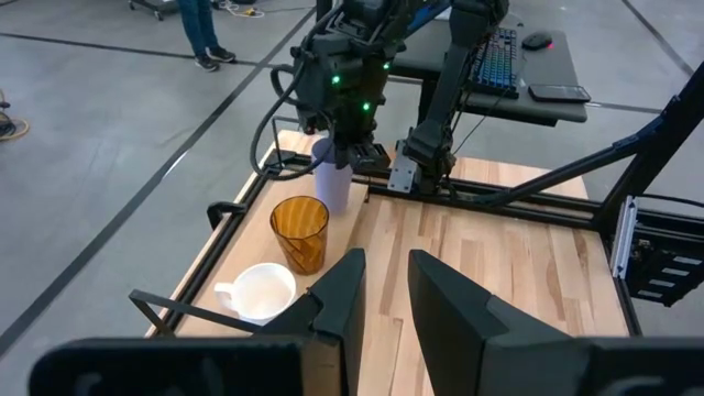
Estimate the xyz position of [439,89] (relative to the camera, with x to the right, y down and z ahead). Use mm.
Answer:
(151, -200, 637)

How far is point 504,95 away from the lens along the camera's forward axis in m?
0.978

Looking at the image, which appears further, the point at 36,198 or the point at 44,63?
the point at 44,63

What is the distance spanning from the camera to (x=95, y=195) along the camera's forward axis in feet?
6.454

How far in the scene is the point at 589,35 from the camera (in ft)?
11.633

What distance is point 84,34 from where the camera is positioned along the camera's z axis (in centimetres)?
352.6

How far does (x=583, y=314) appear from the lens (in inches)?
23.65

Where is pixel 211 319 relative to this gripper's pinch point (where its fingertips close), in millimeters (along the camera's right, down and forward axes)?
(-173, 115, 294)

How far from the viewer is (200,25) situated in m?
2.825

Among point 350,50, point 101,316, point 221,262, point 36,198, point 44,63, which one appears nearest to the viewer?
point 350,50

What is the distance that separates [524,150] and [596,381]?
2447 millimetres

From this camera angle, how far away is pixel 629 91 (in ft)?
9.056

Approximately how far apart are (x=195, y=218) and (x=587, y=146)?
2.407 meters

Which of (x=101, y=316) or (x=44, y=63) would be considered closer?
(x=101, y=316)

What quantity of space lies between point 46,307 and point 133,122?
1.416 meters

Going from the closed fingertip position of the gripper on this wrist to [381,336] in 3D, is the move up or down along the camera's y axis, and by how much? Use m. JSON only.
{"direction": "down", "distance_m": 0.199}

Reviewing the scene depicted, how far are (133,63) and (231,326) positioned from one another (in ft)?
11.574

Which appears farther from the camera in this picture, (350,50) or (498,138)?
(498,138)

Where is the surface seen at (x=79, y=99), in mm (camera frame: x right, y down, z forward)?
(-2086, -772, 2669)

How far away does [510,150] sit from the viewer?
7.300ft

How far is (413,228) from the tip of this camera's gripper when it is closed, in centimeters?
63.7

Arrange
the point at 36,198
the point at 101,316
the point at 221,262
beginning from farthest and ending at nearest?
the point at 36,198 > the point at 101,316 > the point at 221,262

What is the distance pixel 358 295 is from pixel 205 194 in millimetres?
2085

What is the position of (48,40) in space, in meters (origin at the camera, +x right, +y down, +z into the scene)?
(-2.982, -1.572, 3.435)

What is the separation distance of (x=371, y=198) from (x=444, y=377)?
72.2 centimetres

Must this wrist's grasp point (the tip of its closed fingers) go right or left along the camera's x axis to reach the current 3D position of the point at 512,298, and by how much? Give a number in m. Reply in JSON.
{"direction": "right", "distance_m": 0.265}

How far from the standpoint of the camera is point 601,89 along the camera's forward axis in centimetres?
278.6
